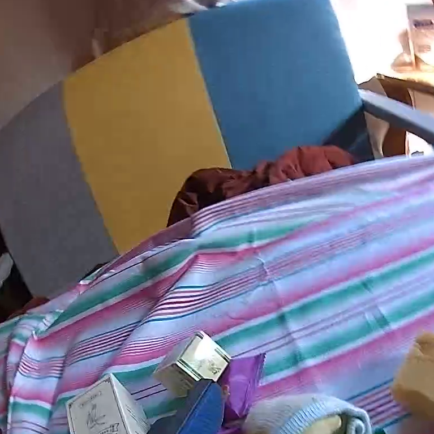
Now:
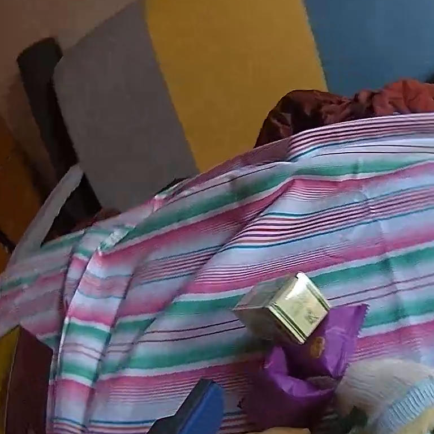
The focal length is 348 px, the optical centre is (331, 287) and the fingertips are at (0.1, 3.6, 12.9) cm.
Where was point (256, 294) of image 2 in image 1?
[169, 356]
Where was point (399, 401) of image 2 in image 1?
[287, 421]
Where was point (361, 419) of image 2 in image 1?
out of view
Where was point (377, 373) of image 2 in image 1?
[273, 405]
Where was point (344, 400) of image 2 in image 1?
[248, 433]
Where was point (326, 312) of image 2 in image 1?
[227, 363]
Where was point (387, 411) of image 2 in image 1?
[278, 432]
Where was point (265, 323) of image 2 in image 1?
[181, 382]
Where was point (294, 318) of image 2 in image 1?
[198, 370]
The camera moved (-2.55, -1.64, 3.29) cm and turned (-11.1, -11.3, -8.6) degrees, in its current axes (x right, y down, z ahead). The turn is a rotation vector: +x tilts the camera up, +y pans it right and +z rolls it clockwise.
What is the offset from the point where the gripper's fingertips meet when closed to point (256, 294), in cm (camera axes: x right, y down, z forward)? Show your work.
Match in image 1: (169, 356)
Lens distortion: too large to triangulate
Depth ≈ 22.7 cm
Right of the camera = (x − centre x) × depth / focal length = (256 − 331) × 22.7 / 348 = -4.9 cm
Down from the camera = (y − centre y) × depth / focal length = (294 − 287) × 22.7 / 348 = 0.5 cm
Offset = (right, down, depth) − fingertips = (-4.9, 0.5, 22.7) − (0.1, 3.6, 12.9) = (-5.0, -3.1, 9.8) cm
Between the fingers? no
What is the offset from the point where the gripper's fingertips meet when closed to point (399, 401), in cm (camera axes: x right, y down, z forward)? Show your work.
Match in image 1: (287, 421)
Lens distortion: too large to triangulate
Depth ≈ 14.3 cm
Right of the camera ≈ 3.0 cm
Down from the camera ≈ 4.9 cm
Offset = (right, down, depth) − fingertips = (3.0, 4.9, 14.3) − (0.1, 3.6, 12.9) = (2.9, 1.3, 1.4) cm
Between the fingers? maybe
